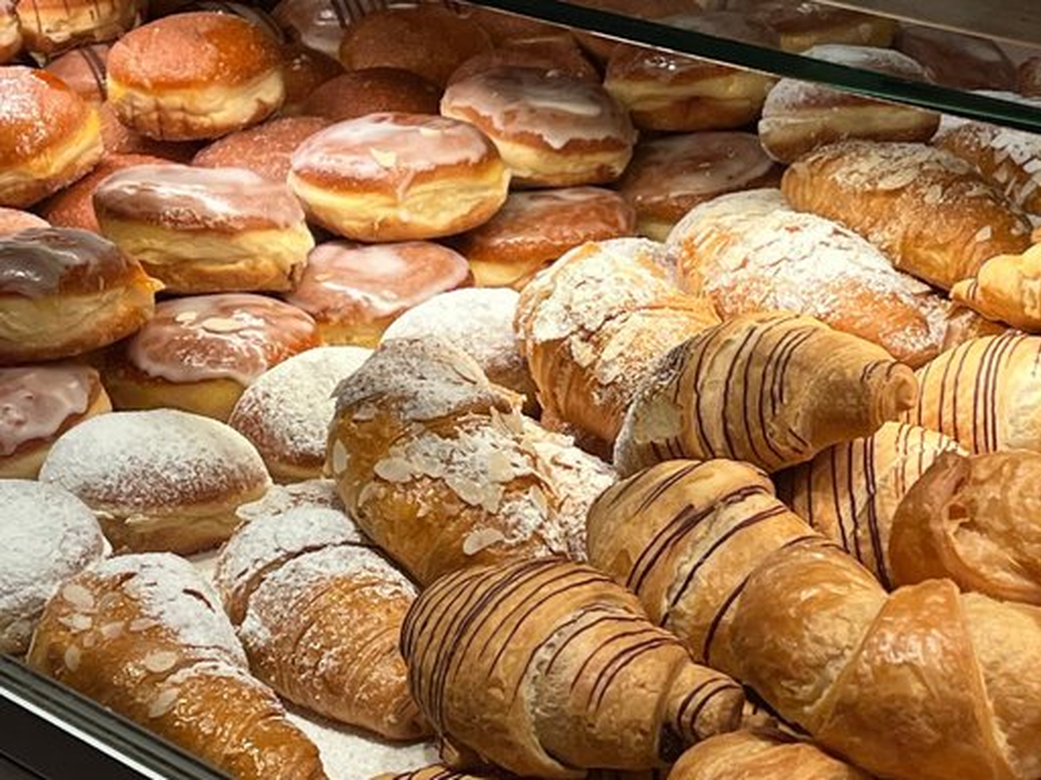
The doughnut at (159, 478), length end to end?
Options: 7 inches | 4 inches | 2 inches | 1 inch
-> 4 inches
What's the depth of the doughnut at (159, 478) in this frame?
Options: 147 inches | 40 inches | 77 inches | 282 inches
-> 40 inches
